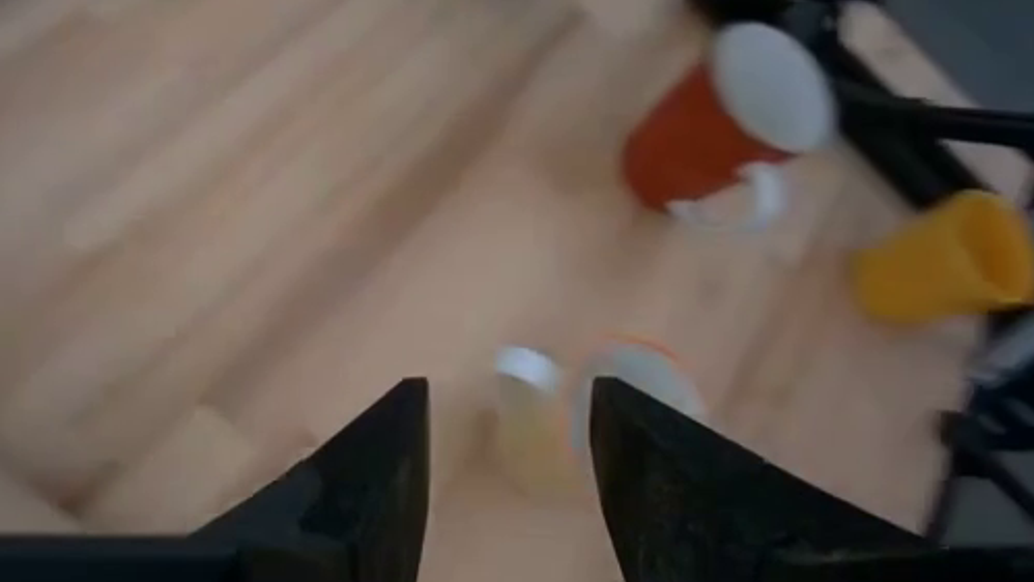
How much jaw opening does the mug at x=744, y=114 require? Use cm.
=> 8.8 centimeters
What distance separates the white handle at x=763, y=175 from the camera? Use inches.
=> 17.0 inches
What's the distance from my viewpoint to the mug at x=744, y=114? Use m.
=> 0.409 meters
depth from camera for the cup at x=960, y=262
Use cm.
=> 49.3 centimeters
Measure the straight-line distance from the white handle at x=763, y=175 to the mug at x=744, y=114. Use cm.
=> 4.5 centimeters
